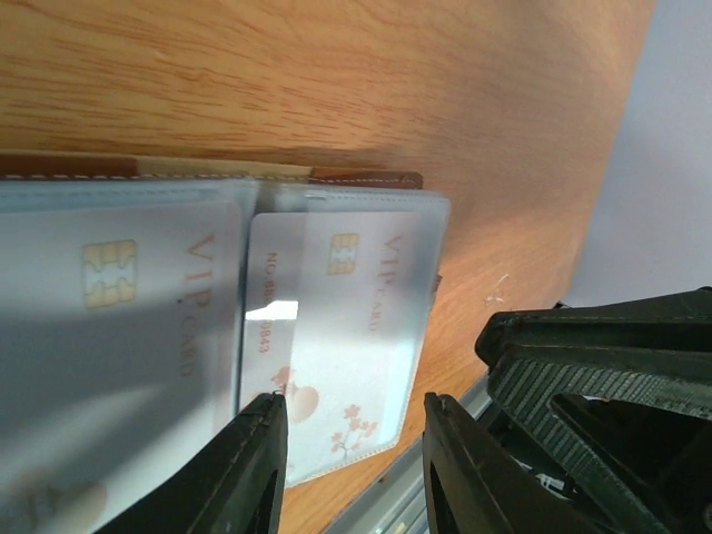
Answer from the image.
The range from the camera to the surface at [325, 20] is 11 cm.
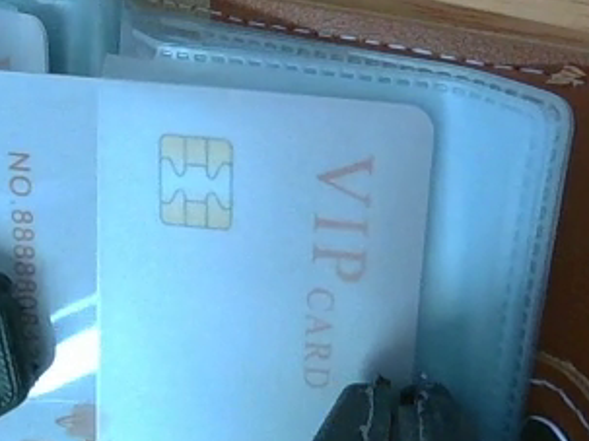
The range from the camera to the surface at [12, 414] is 11 cm.
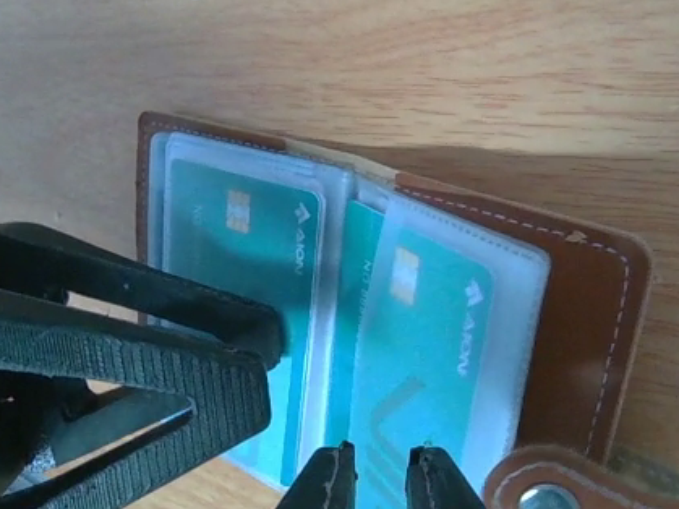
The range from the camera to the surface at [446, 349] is 13 cm.
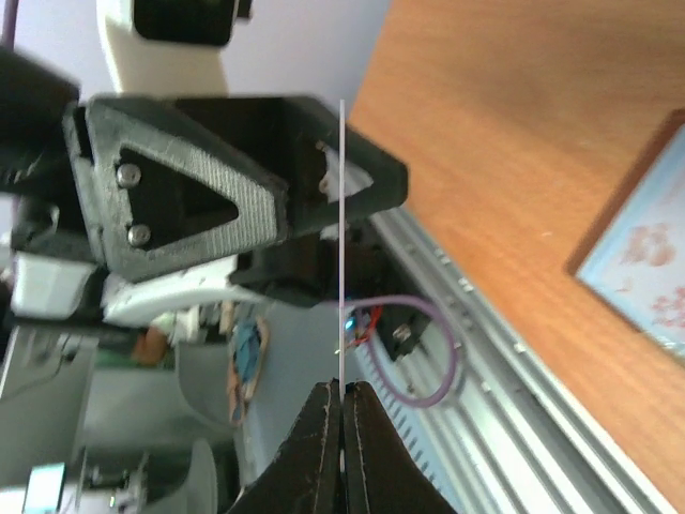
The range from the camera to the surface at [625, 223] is 22 cm.
